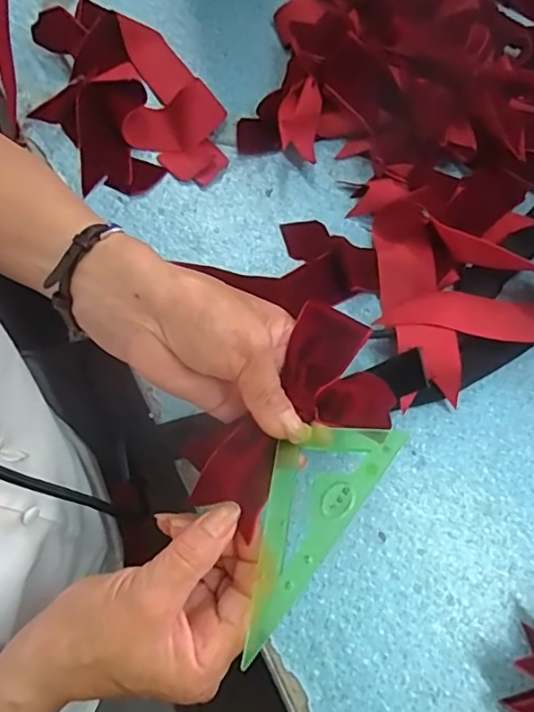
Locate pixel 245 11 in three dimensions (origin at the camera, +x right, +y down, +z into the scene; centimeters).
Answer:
(-1.9, -31.6, 52.1)

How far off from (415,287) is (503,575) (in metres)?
0.187

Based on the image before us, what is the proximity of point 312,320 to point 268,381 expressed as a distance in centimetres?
5.1

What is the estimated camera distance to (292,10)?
497mm

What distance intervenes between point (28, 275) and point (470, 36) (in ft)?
1.223

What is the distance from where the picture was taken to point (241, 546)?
0.274 metres

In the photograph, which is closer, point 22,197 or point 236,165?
point 22,197

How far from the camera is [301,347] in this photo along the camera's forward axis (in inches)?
12.12

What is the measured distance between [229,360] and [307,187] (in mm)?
218

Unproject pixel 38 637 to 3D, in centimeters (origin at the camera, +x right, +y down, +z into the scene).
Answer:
(-10.1, 12.4, 24.4)

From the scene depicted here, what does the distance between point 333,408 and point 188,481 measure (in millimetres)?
104

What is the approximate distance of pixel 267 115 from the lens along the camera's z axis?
449mm

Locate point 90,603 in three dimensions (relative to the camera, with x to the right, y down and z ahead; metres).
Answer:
(-0.077, 0.108, 0.241)

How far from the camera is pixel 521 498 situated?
34.1 cm

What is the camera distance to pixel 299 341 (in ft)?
1.013

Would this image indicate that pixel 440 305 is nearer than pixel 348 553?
No

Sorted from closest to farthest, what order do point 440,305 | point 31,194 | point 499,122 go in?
1. point 31,194
2. point 440,305
3. point 499,122

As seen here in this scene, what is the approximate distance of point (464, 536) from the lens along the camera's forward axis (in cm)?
33.0

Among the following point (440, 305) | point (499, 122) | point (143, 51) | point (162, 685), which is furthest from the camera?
point (143, 51)

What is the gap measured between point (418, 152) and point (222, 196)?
154mm

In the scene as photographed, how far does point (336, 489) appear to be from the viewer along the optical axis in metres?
0.270

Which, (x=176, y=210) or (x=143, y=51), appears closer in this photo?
(x=176, y=210)

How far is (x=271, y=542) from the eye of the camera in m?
0.266
